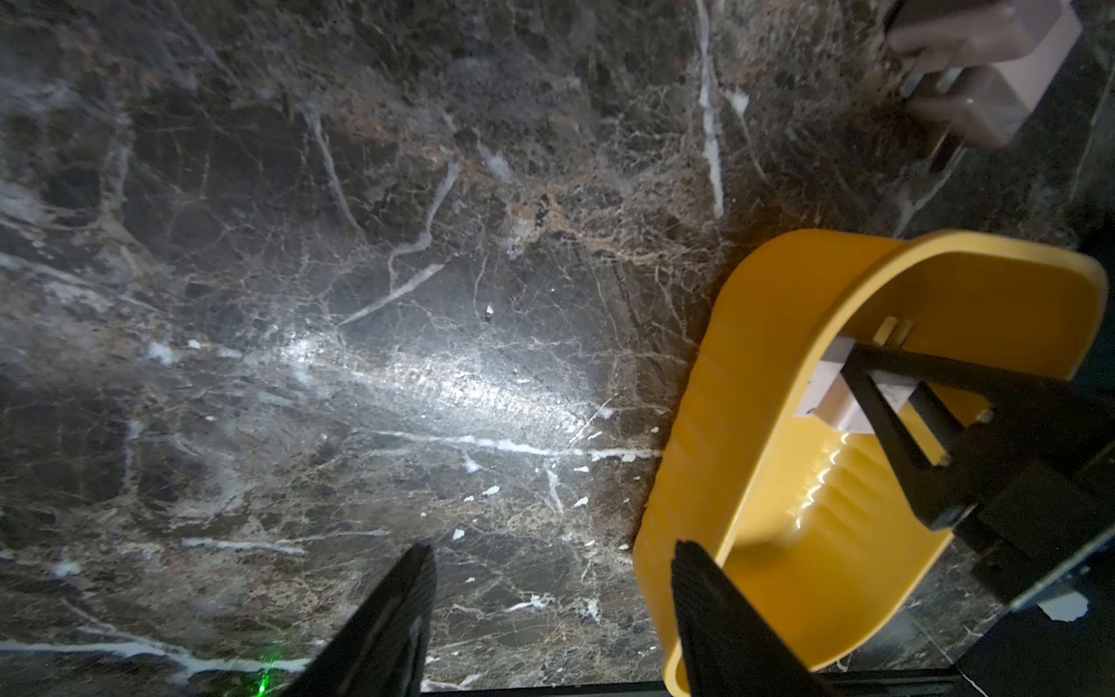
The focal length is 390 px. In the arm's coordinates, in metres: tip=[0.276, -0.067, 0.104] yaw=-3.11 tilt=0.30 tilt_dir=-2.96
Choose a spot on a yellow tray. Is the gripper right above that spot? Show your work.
Yellow tray: pixel (784, 495)
Going straight down, the gripper lands at: (490, 376)
Offset right in the image ≈ 0.192 m
Offset up in the image ≈ -0.115 m
Image right, in the arm's axes = (cos(yaw), sin(yaw)) = (cos(-3.11), sin(-3.11)) = (-1.000, -0.032)
Image up, in the arm's axes = (-sin(yaw), cos(yaw)) = (0.032, -1.000)
Move = offset right · image right + offset up · image up = 0.192 · (-1.000, -0.032) + (-0.115) · (0.032, -1.000) = (-0.196, 0.109) m
Goal = tip + move = (0.276, -0.067) + (-0.196, 0.109) = (0.080, 0.042) m
Length of the move = √((-0.196)² + 0.109²) = 0.224 m
Lined up (within 0.02 m)? 0.224 ≥ 0.02, so no
